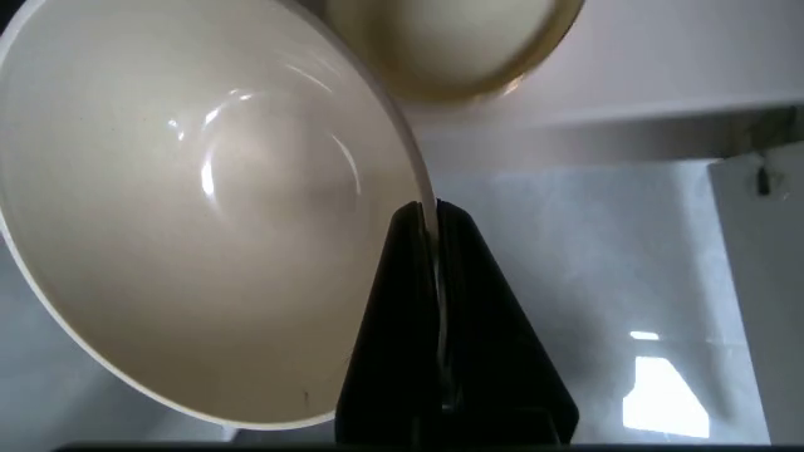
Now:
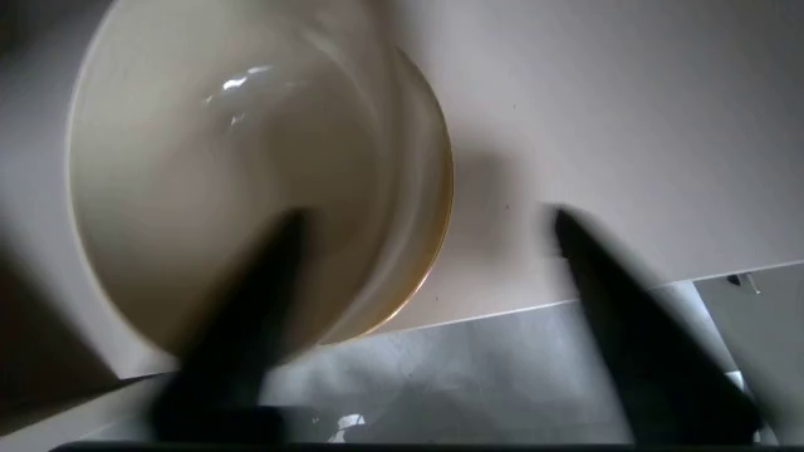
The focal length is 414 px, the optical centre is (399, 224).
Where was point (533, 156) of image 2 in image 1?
out of view
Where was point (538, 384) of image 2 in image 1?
[543, 287]
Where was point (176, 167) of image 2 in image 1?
out of view
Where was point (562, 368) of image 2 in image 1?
[568, 276]
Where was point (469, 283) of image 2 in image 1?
[563, 88]
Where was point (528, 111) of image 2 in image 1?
out of view
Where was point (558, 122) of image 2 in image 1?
out of view
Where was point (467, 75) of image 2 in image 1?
out of view
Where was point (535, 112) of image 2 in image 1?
out of view
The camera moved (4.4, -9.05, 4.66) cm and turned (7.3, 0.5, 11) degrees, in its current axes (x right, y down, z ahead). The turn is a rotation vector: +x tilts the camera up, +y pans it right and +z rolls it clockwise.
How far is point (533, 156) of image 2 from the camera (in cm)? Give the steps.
In image 1: out of view, so can't triangulate
Estimated depth ~ 18.5 cm
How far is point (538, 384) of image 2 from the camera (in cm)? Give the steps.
In image 1: (543, 287)
Lens distortion: small
With the camera's turn undone = (543, 287) rotated by (-7.3, -0.5, -11) degrees = (557, 312)
Disparity in y = 312 - 384 = -72 px
Pixels from centre = 312 - 224 = 88 px
Depth = (focal length * move down - pixels from centre * move ahead) / disparity = (414 * (-9.05) - 88 * 4.66) / (-72) = (-3746.7 - 410.08) / (-72) = -4156.78 / (-72) = 57.7 cm
